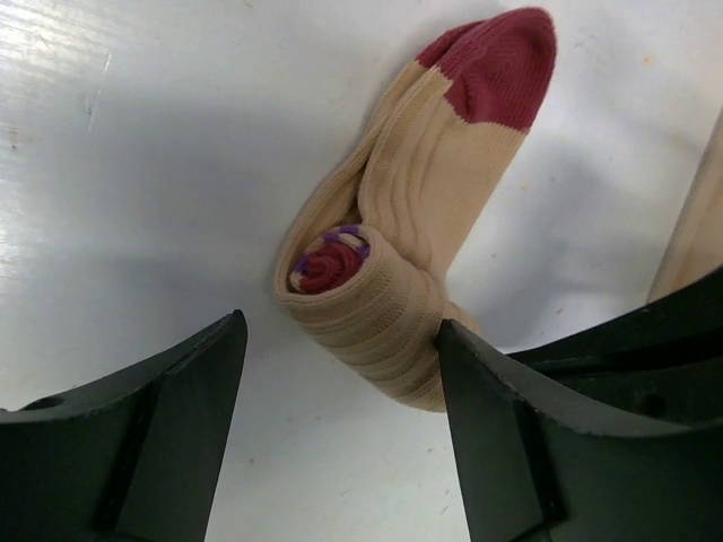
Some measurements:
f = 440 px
Question: Which has the larger distance to the camera, the short roll at column 362, row 296 or the spot at pixel column 523, row 494?
Answer: the short roll at column 362, row 296

Question: what's the real distance the spot at pixel column 613, row 27 to the short roll at column 362, row 296
Answer: ~20.1 cm

Question: Identify whichever of the spot at pixel column 613, row 27 and the spot at pixel column 320, row 53 lies farther from the camera.
Answer: the spot at pixel column 613, row 27

Question: How distant is the spot at pixel column 257, row 37 from the spot at pixel column 347, row 104?
Answer: ~3.9 cm

Question: From the viewpoint of this shot, is the spot at pixel column 257, row 37 under 19 cm away? Answer yes or no.
Answer: yes

Question: What distance is there between the spot at pixel column 556, row 204 and the spot at pixel column 381, row 263?
Answer: ~14.3 cm

